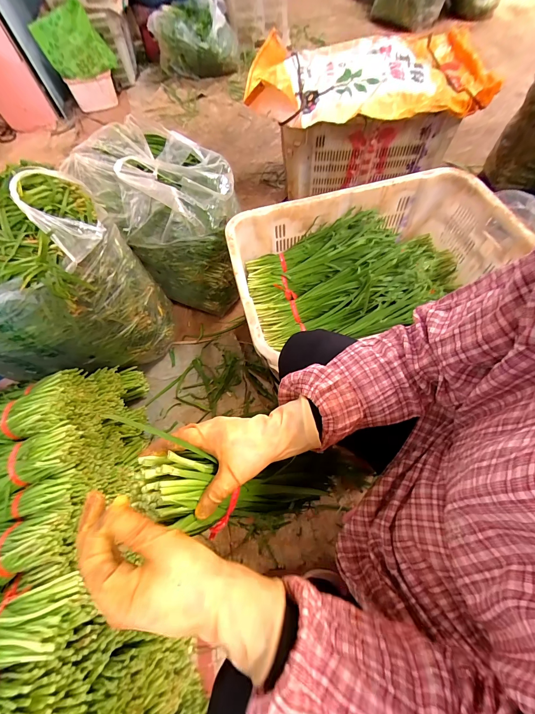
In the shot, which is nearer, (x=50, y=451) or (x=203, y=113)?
(x=50, y=451)

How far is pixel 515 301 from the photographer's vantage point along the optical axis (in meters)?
0.24

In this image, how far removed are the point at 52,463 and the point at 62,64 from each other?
2091mm

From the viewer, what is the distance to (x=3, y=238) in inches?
21.84

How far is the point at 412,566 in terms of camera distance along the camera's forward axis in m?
0.33

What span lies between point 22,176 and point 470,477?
0.84 meters

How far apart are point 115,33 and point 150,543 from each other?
250.6cm

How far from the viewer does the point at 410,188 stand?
0.78m

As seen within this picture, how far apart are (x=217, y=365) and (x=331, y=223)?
1.806 feet

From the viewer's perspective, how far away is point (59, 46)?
1.47m

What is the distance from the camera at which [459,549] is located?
25.9 cm

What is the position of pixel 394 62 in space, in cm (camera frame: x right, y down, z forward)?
(42.3, -97.7, 95.6)

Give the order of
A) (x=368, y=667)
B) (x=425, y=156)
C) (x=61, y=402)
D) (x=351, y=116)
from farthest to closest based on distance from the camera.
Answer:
(x=425, y=156) → (x=351, y=116) → (x=61, y=402) → (x=368, y=667)

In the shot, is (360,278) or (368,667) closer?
(368,667)

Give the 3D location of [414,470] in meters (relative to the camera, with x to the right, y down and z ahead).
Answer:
(0.188, 0.145, 0.369)

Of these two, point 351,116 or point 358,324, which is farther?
point 351,116

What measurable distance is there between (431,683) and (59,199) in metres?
0.88

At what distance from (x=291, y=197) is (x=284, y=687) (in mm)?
1324

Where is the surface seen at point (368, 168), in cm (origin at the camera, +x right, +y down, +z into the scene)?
(37.6, -70.4, 107.6)

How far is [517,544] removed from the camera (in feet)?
0.69

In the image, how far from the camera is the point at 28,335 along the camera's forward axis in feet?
2.05

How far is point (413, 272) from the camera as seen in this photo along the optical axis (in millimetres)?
679

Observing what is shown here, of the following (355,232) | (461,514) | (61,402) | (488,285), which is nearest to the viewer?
(461,514)
